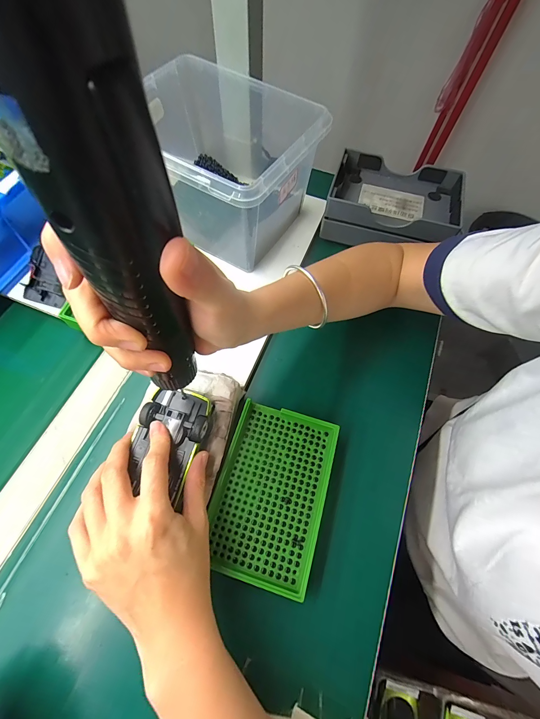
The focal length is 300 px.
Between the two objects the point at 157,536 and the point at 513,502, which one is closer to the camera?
the point at 157,536

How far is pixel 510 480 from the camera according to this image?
0.731ft

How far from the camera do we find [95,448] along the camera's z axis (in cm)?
28.6

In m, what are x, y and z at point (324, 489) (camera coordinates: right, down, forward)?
(0.048, 0.114, 0.266)

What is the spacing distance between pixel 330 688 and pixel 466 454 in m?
0.208

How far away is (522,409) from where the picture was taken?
0.213m

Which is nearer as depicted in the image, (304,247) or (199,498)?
(199,498)

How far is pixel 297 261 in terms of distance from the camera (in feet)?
1.262

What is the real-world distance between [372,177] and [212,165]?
221 millimetres

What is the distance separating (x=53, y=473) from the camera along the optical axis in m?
0.277

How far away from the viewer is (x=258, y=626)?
9.21 inches

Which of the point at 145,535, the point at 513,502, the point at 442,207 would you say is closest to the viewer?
the point at 145,535

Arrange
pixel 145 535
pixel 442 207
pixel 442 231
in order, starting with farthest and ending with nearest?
pixel 442 207, pixel 442 231, pixel 145 535

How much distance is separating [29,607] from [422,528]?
1.267ft

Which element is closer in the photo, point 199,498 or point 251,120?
point 199,498

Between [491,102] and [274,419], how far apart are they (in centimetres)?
88.4

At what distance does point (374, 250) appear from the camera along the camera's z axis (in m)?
0.290

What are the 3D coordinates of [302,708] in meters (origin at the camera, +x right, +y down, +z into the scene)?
(0.023, 0.248, 0.215)

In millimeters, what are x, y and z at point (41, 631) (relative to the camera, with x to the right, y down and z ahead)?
(-189, 225, 250)

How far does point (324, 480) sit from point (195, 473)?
0.114m

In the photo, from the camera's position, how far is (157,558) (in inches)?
7.20

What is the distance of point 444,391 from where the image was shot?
1.105m

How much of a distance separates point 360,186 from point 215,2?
9.20 inches
